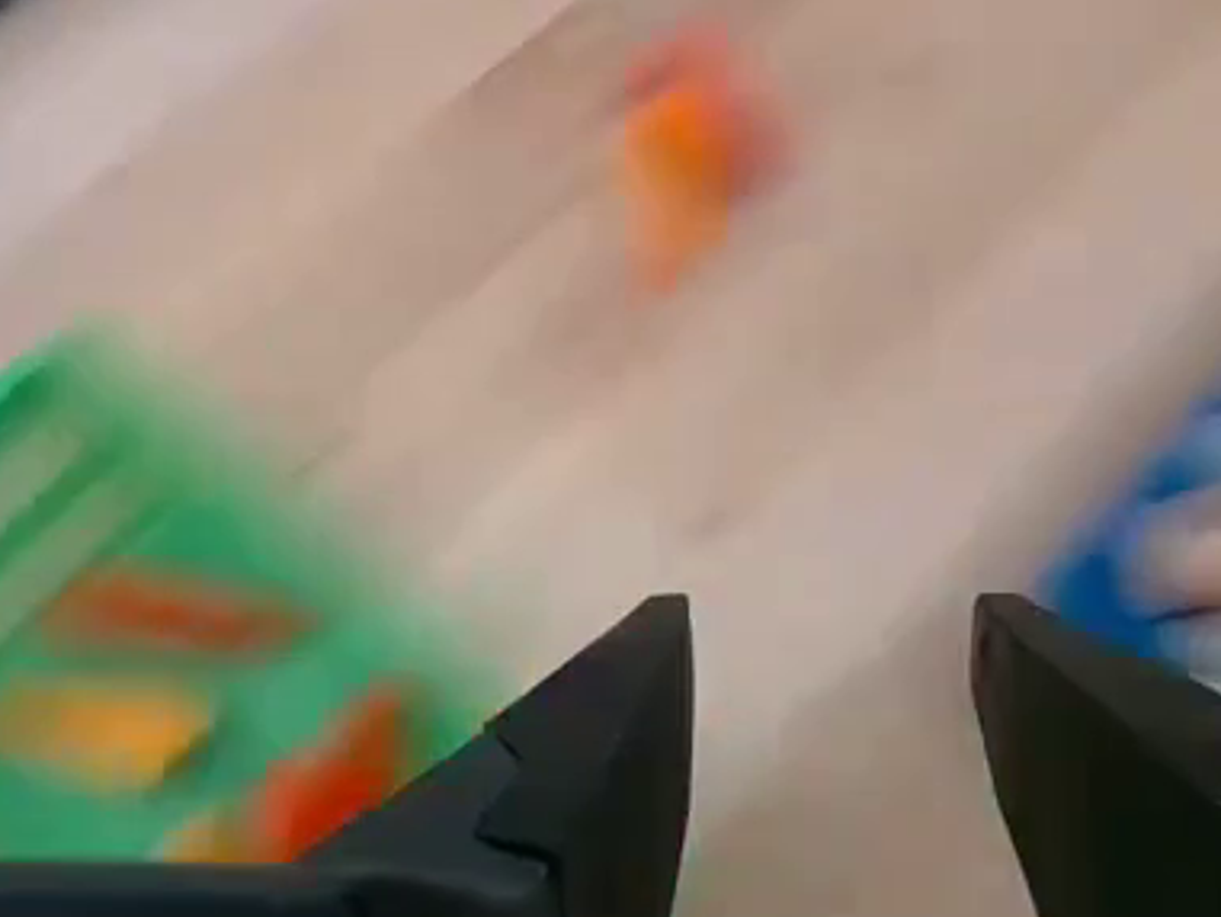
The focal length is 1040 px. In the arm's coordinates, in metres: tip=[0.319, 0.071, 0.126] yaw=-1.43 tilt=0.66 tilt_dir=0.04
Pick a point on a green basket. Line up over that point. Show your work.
Green basket: pixel (75, 469)
Going straight down, the gripper lands at: (740, 734)
Error right in the picture ~ -0.143 m
Error up in the picture ~ 0.053 m
Picture right, in the arm's axes = (cos(yaw), sin(yaw)) = (cos(-1.43), sin(-1.43)) = (0.140, -0.990)
Picture up, in the arm's axes = (-sin(yaw), cos(yaw)) = (0.990, 0.140)
Move = error right * picture right + error up * picture up = -0.143 * (0.140, -0.990) + 0.053 * (0.990, 0.140) = (0.032, 0.149) m
Goal = tip + move = (0.319, 0.071) + (0.032, 0.149) = (0.351, 0.220) m
Length of the move = sqrt(0.032**2 + 0.149**2) = 0.152 m
Lined up already (within 0.02 m)? 0.152 >= 0.02, so no
